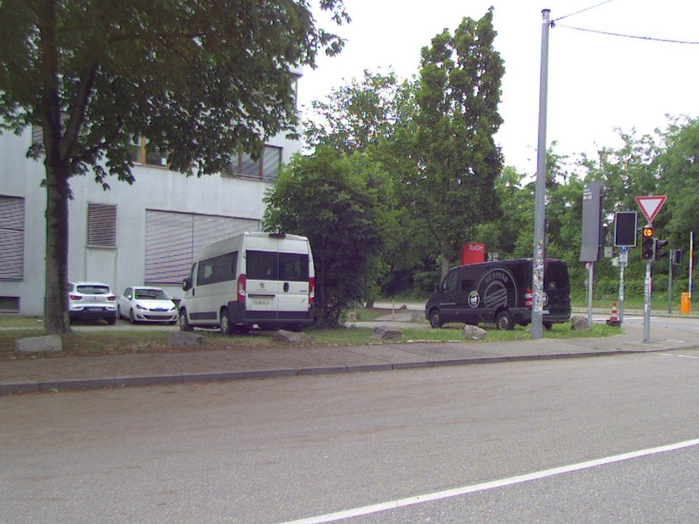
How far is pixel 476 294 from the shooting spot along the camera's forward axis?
814 inches

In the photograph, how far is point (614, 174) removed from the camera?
52.5 meters

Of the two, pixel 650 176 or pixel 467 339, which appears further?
pixel 650 176

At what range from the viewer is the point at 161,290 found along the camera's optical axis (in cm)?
2627

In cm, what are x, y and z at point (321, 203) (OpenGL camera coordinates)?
(-81, 165, -1785)

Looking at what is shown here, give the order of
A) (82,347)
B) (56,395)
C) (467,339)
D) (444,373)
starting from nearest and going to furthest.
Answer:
(56,395) < (444,373) < (82,347) < (467,339)

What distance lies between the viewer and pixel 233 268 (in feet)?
46.0

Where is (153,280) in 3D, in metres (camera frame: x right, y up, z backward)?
(-9.34, -0.88, -28.57)

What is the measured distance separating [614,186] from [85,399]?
5202cm

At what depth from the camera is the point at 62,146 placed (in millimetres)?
12265

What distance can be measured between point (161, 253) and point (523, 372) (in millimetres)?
22055

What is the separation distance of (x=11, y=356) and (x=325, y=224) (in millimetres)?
9493

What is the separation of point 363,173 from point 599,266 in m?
38.8

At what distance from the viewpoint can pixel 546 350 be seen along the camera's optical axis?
538 inches

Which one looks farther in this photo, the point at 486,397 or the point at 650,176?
the point at 650,176

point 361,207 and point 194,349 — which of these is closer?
point 194,349

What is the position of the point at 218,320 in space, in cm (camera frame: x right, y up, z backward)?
(-320, -140, -1468)

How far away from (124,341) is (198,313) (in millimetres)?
4235

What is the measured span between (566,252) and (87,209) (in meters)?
38.7

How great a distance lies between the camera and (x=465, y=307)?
20.8m

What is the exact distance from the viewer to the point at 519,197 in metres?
59.9

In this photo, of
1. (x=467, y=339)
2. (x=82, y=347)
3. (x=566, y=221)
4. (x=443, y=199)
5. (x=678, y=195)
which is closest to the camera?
(x=82, y=347)

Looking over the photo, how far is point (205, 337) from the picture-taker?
12.8m
